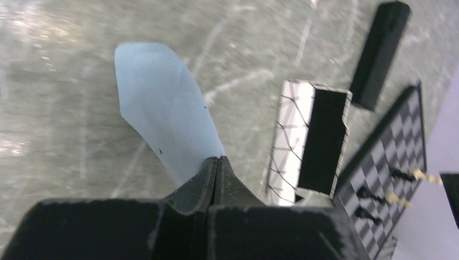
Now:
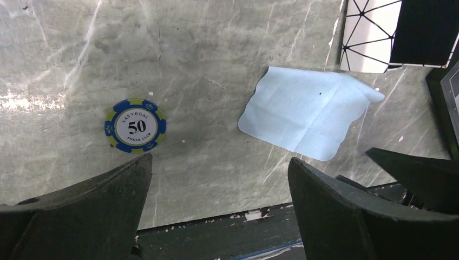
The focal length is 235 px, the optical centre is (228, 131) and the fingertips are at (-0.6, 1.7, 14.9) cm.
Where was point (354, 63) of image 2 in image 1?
[274, 198]
